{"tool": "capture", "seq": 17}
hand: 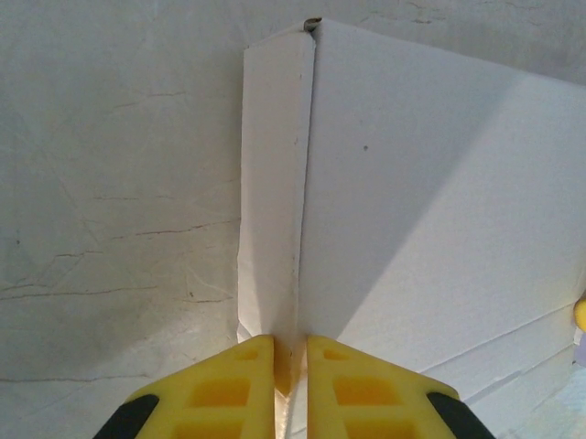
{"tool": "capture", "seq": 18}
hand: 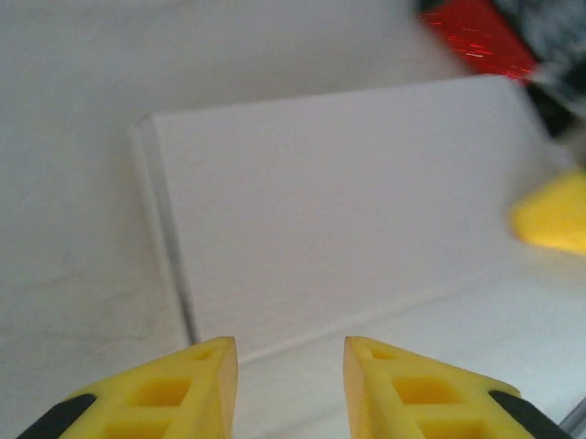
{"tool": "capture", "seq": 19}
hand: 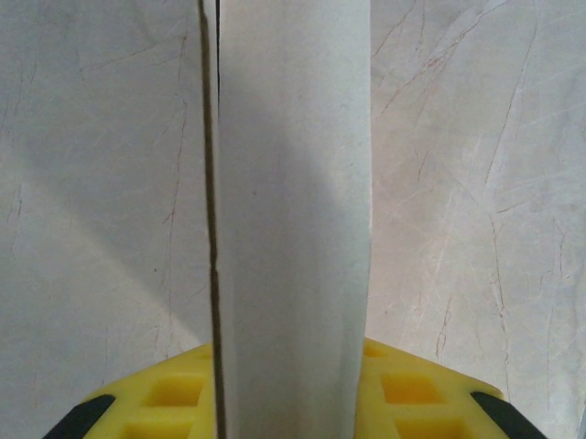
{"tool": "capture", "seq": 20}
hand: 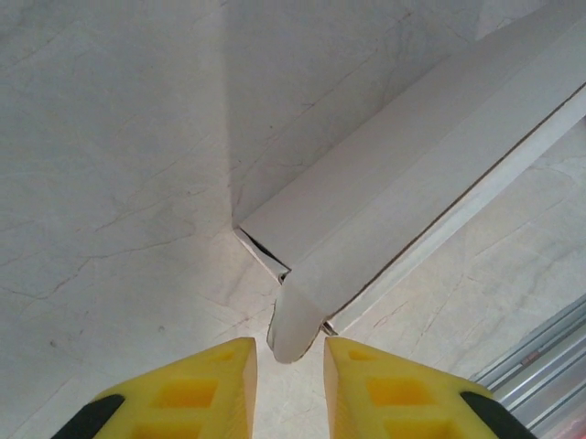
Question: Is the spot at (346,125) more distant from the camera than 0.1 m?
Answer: yep

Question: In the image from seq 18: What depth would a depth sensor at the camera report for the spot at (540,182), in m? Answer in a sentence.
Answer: The camera sees the spot at (540,182) at a depth of 0.186 m.

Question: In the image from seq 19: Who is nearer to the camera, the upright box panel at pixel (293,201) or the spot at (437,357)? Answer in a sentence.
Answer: The upright box panel at pixel (293,201) and the spot at (437,357) differ in depth, and the closer of them is the upright box panel at pixel (293,201).

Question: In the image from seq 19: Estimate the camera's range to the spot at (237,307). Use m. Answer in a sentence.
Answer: The spot at (237,307) appears at a camera distance of 0.062 m.

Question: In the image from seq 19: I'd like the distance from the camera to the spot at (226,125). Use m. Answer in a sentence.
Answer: In camera coordinates, the spot at (226,125) has a depth of 0.062 m.

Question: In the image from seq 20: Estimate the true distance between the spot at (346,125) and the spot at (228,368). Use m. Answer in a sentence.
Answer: As the crow flies, the spot at (346,125) to the spot at (228,368) is 0.202 m.

